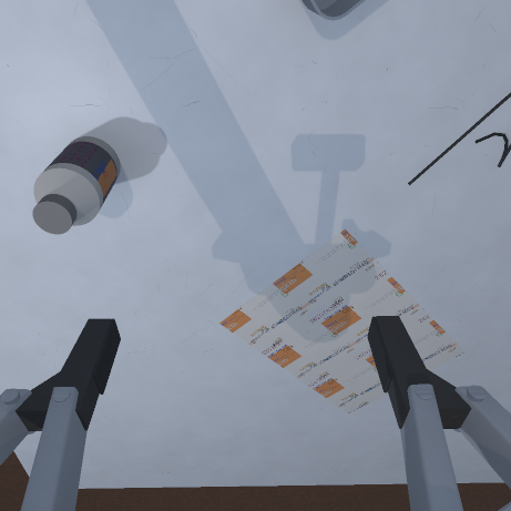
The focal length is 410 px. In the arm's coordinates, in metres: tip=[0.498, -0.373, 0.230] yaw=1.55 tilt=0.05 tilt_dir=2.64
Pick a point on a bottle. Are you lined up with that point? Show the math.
Bottle: pixel (75, 185)
Where the gripper would land: (238, 106)
Error right in the picture ≈ -0.135 m
Error up in the picture ≈ -0.037 m
Picture right, in the arm's axes = (cos(yaw), sin(yaw)) = (cos(1.55), sin(1.55)) = (0.021, 1.000)
Picture up, in the arm's axes = (-sin(yaw), cos(yaw)) = (-1.000, 0.021)
Move = error right × picture right + error up × picture up = -0.135 × (0.021, 1.000) + (-0.037) × (-1.000, 0.021) = (0.034, -0.136) m
Target = tip + move = (0.498, -0.373) + (0.034, -0.136) = (0.532, -0.509) m
Length of the move = √(0.034² + (-0.136)²) = 0.140 m
Lined up (within 0.02 m)? 0.140 ≥ 0.02, so no
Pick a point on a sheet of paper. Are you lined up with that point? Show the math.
Sheet of paper: pixel (335, 323)
Where the gripper would land: (238, 106)
Error right in the picture ≈ 0.125 m
Error up in the picture ≈ -0.287 m
Picture right, in the arm's axes = (cos(yaw), sin(yaw)) = (cos(1.55), sin(1.55)) = (0.021, 1.000)
Picture up, in the arm's axes = (-sin(yaw), cos(yaw)) = (-1.000, 0.021)
Move = error right × picture right + error up × picture up = 0.125 × (0.021, 1.000) + (-0.287) × (-1.000, 0.021) = (0.290, 0.119) m
Target = tip + move = (0.498, -0.373) + (0.290, 0.119) = (0.788, -0.254) m
Length of the move = √(0.290² + 0.119²) = 0.313 m
Lined up (within 0.02 m)? 0.313 ≥ 0.02, so no
